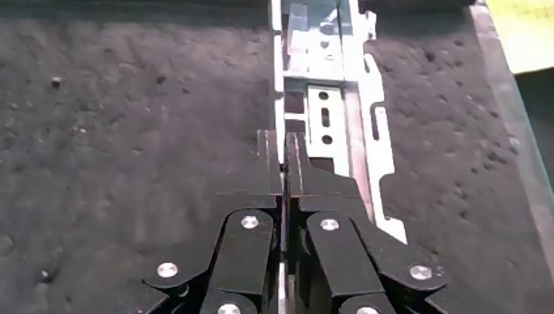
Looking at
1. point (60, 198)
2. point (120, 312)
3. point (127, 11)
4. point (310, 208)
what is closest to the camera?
point (120, 312)

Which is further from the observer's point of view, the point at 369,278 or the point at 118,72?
the point at 118,72

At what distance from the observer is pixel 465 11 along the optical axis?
261mm

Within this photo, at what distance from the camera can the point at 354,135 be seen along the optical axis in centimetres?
17.1

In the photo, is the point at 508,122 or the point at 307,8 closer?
the point at 307,8

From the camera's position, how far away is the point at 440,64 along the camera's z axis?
0.243 metres

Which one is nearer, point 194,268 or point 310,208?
point 194,268

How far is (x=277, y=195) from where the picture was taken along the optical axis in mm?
132

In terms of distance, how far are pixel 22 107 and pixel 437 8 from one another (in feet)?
0.584

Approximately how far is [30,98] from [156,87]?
44 mm

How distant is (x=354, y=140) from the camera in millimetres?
170

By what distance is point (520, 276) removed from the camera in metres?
0.204

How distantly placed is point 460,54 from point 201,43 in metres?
0.111

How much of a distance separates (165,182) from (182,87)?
40mm

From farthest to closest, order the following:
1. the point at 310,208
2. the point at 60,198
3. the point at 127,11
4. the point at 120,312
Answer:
the point at 127,11 > the point at 60,198 > the point at 310,208 > the point at 120,312

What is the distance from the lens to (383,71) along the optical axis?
0.235 m

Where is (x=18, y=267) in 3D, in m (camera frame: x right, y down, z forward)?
(-0.079, 0.034, 0.171)

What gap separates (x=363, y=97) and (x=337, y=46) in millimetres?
22

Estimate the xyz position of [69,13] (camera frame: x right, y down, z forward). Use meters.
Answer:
(-0.080, -0.056, 0.216)

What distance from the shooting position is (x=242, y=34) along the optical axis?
0.230 meters

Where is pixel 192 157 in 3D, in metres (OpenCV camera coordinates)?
(-0.030, 0.000, 0.201)

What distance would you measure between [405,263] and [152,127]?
0.399 ft

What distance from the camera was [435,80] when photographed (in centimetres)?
23.8
